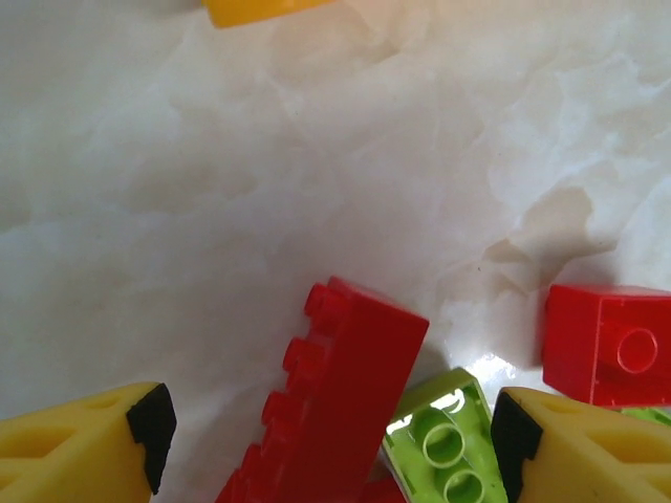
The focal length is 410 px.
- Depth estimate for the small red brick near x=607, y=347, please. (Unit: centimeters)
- 11.4 cm
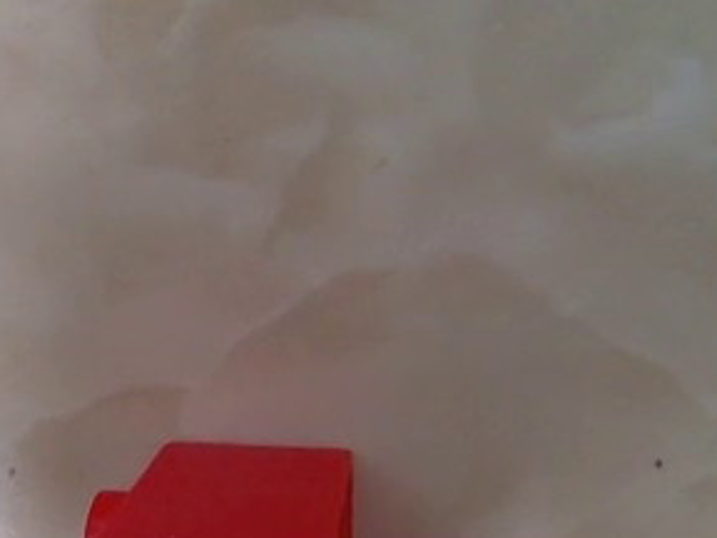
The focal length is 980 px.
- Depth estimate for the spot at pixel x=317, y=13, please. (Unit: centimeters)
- 9.0 cm
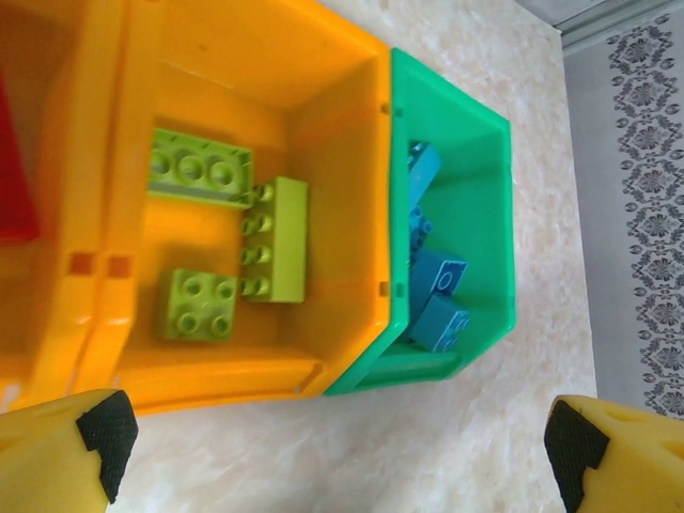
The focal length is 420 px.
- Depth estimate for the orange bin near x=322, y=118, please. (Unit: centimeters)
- 23.2 cm
